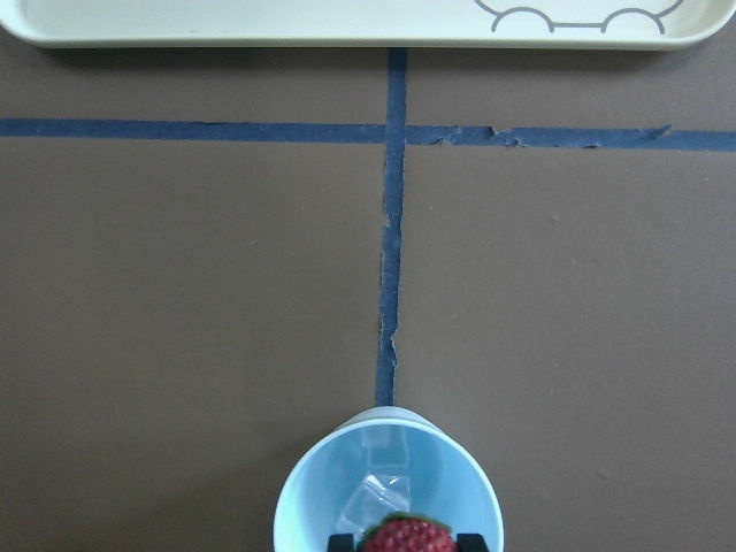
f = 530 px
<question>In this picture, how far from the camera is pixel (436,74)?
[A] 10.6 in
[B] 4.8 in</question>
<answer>A</answer>
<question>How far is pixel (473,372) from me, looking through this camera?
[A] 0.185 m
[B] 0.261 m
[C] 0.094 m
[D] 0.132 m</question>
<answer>B</answer>
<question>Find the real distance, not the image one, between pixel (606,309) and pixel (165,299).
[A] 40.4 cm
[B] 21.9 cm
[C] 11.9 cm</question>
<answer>B</answer>
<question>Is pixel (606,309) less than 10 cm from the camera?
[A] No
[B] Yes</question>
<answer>A</answer>
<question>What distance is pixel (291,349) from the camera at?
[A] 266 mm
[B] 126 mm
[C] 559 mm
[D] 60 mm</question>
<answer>A</answer>
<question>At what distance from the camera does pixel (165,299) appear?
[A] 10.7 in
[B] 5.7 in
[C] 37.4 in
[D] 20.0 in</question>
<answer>A</answer>
